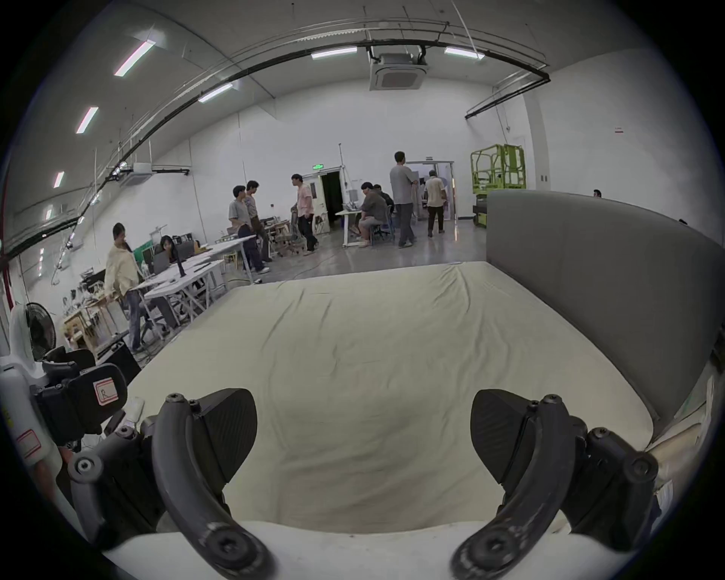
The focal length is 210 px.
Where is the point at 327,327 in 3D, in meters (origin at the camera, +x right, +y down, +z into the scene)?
(-0.147, 0.158, 0.883)

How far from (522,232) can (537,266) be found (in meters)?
0.205

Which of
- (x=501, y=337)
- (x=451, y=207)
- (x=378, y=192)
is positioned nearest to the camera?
(x=501, y=337)

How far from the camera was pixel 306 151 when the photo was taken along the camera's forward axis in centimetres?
599.4

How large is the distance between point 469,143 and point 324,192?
5411 millimetres

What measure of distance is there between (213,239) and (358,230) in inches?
252.34

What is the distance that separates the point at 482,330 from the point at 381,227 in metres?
4.298

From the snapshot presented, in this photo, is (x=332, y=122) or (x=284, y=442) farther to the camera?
(x=332, y=122)

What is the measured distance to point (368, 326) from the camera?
2.811ft

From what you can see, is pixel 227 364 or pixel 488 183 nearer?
pixel 227 364

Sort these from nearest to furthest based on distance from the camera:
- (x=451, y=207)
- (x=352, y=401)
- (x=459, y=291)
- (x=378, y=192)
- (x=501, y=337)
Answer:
(x=352, y=401) → (x=501, y=337) → (x=459, y=291) → (x=378, y=192) → (x=451, y=207)

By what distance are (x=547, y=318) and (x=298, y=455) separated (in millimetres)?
991

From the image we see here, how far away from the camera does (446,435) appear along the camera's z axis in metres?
0.392

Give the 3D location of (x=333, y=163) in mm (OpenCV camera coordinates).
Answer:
(-941, -4138, 6174)

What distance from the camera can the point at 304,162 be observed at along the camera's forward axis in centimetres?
614.8

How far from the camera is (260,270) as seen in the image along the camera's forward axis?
3960 mm

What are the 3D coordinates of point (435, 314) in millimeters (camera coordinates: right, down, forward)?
(306, 102, 862)

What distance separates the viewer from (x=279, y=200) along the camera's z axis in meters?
6.643

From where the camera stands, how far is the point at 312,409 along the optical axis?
51.2 cm

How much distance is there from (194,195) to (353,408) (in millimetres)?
9892

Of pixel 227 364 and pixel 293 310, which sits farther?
pixel 293 310

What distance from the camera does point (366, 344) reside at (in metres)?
0.751

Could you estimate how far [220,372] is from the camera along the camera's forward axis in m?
0.665
